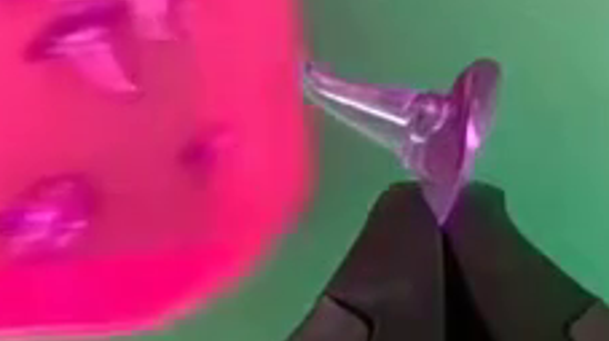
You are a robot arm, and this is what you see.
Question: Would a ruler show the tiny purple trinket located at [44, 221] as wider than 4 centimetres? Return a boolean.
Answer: false

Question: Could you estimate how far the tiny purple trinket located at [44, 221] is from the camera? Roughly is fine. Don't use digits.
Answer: twenty centimetres

